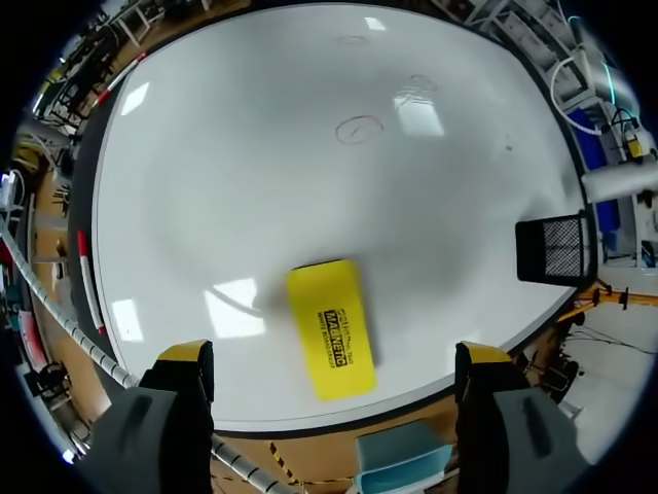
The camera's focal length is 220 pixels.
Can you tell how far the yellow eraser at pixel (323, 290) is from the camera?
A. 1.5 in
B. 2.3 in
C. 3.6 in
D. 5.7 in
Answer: D
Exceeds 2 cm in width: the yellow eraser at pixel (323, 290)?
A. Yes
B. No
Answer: A
